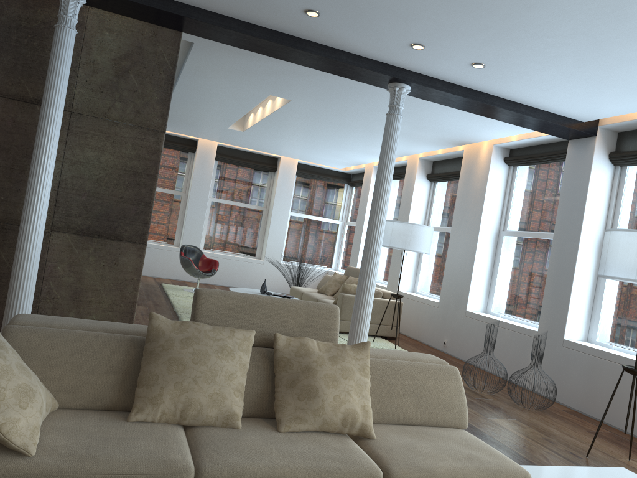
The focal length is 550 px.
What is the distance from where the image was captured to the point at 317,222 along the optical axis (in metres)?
12.9

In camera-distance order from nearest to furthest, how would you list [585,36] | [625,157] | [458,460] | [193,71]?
[458,460] → [585,36] → [625,157] → [193,71]

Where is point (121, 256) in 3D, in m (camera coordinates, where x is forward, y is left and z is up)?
(4.80, 1.71, -0.15)

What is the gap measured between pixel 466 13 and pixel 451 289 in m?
4.89

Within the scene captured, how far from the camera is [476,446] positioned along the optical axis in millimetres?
2751

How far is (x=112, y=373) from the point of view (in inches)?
96.5

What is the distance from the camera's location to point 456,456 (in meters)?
2.57

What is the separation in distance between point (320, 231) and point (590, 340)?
301 inches

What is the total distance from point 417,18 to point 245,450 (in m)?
3.22

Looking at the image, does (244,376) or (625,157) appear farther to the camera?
(625,157)

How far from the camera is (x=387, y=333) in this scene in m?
8.25

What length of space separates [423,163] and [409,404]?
23.5 ft

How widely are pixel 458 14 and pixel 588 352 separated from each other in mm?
3691

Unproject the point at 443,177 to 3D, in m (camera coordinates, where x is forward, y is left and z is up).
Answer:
(9.17, -2.07, 1.02)

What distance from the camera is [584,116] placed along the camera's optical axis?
18.7 ft

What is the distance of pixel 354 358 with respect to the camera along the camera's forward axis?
280cm

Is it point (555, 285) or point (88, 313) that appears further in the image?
point (555, 285)

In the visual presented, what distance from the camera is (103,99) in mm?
4690

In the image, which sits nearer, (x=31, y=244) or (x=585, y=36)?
(x=585, y=36)

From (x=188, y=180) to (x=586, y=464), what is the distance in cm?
966

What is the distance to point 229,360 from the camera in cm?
253

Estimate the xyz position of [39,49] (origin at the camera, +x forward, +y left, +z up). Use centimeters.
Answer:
(451, 228, 155)

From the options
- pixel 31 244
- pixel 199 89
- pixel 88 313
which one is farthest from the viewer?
pixel 199 89
